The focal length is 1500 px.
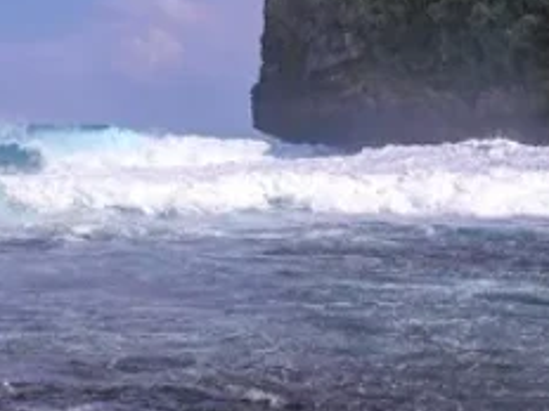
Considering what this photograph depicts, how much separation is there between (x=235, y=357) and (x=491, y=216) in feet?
40.4

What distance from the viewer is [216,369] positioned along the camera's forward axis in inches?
376

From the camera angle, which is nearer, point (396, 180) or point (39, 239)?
point (39, 239)

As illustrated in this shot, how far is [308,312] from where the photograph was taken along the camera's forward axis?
12.0 meters

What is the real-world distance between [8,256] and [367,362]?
24.8 ft

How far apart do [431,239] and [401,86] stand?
47919mm

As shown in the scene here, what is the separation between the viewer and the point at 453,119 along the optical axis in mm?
60871

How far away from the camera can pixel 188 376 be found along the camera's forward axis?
9.31 m

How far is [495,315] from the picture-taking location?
11.9 m

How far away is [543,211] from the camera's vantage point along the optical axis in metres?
22.6

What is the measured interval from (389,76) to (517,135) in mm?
13107

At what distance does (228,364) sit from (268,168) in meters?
16.7

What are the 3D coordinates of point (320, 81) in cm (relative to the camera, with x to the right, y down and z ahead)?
(222, -613, 7541)

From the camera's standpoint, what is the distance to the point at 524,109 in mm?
53864

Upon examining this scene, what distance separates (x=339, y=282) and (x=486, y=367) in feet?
14.9

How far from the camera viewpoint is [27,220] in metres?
20.5

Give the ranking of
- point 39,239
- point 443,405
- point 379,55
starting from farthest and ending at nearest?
1. point 379,55
2. point 39,239
3. point 443,405

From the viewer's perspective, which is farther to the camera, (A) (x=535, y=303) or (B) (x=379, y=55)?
(B) (x=379, y=55)

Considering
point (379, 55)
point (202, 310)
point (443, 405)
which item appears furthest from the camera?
point (379, 55)

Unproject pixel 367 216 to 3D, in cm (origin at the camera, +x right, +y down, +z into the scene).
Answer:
(131, 16, 2185)

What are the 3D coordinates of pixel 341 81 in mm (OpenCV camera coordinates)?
(3121, -5865, 72252)

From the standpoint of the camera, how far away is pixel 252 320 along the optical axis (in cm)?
1166
